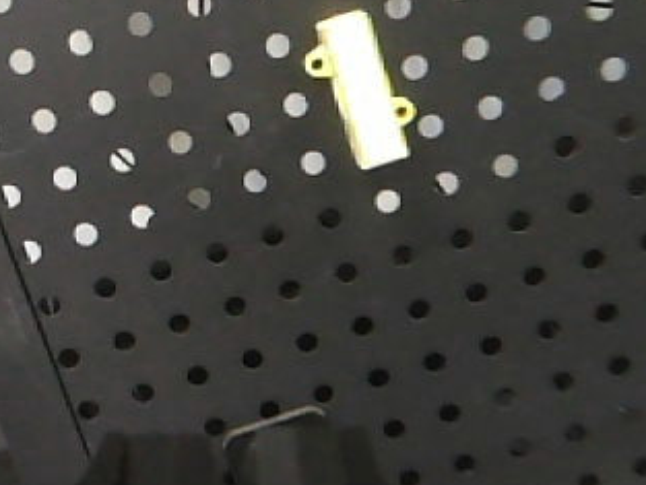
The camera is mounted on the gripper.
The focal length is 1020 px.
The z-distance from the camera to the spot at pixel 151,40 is 253 millimeters.
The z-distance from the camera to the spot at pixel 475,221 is 273 millimeters.
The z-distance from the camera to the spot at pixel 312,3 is 255 millimeters.
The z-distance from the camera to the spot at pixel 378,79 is 250 millimeters.
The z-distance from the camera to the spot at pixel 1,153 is 256 millimeters.
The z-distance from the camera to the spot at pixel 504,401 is 288 millimeters.
